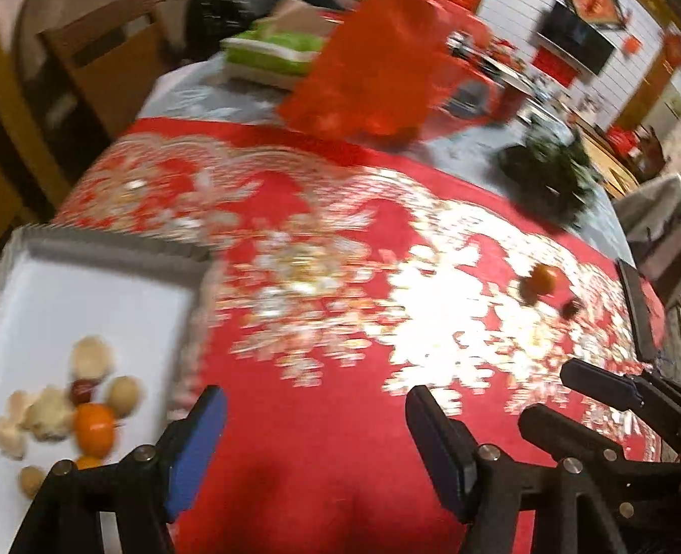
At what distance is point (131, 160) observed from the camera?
0.26m

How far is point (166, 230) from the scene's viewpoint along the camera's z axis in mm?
229

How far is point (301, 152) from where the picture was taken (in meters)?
0.30

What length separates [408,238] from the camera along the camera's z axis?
26.7cm

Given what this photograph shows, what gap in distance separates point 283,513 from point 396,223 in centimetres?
24.4

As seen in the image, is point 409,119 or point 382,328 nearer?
point 382,328

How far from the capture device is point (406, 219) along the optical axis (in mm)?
278

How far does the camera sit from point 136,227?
0.23m

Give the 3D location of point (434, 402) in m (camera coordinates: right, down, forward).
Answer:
(0.033, 0.042, 0.097)

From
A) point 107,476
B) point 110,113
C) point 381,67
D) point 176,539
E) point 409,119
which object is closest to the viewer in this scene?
point 107,476

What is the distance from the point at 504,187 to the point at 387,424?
332mm

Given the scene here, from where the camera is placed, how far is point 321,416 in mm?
183

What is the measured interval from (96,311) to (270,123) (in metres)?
0.27

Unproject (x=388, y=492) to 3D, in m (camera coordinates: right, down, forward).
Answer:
(0.034, 0.138, 0.164)

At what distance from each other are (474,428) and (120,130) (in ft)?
2.81

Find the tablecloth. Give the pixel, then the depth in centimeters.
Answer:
(320, 522), 14.7 centimeters

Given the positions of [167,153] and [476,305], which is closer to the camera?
[476,305]

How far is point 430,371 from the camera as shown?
0.692 feet
